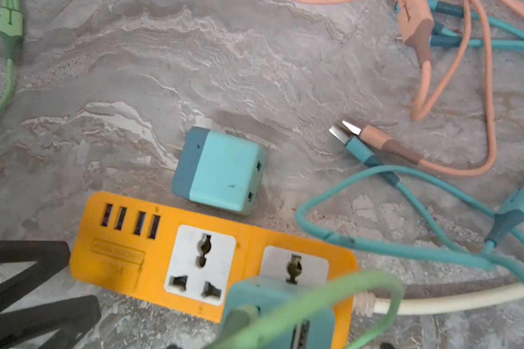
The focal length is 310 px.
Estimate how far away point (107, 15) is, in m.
0.25
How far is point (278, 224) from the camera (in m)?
0.20
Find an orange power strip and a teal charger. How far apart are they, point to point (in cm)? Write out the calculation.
Orange power strip: pixel (131, 234), depth ≈ 17.5 cm
Teal charger: pixel (217, 175), depth ≈ 18.0 cm
Offset in the image plane ≈ 5.7 cm
Depth offset = 18.0 - 17.5 = 0.5 cm
Total distance = √(offset in the image plane² + depth offset²) = √(5.7² + 0.5²) = 5.7 cm
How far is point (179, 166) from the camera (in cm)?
18.5
